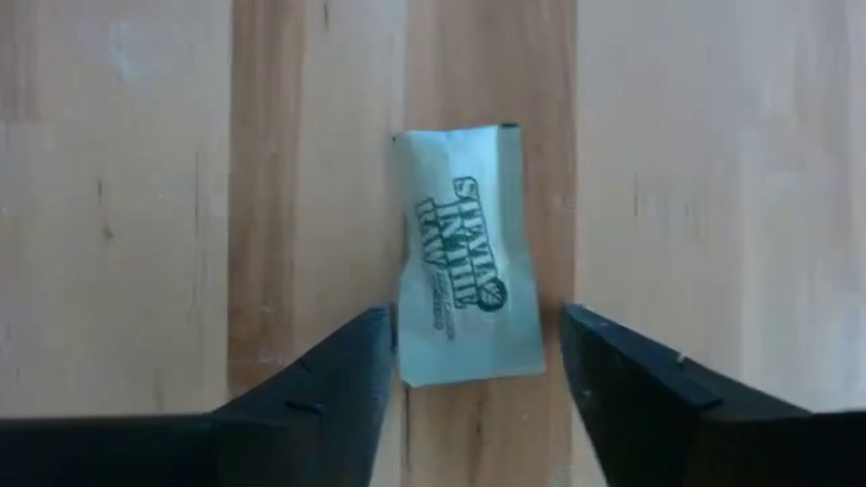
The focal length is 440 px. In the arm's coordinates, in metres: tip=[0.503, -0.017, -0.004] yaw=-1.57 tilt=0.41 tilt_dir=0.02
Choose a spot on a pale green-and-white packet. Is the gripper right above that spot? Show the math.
Pale green-and-white packet: at (467, 257)
Going straight down, the gripper lands at: (481, 319)
Error right in the image ~ -0.004 m
Error up in the image ~ 0.015 m
Image right, in the arm's axes = (cos(yaw), sin(yaw)) = (cos(-1.57), sin(-1.57)) = (0.001, -1.000)
Image up, in the arm's axes = (-sin(yaw), cos(yaw)) = (1.000, 0.001)
Move = error right * image right + error up * image up = -0.004 * (0.001, -1.000) + 0.015 * (1.000, 0.001) = (0.015, 0.004) m
New position = tip + move = (0.503, -0.017) + (0.015, 0.004) = (0.518, -0.013) m
Distance to move = sqrt(0.015**2 + 0.004**2) = 0.016 m
Lined up (within 0.02 m)? 0.016 < 0.02, so yes
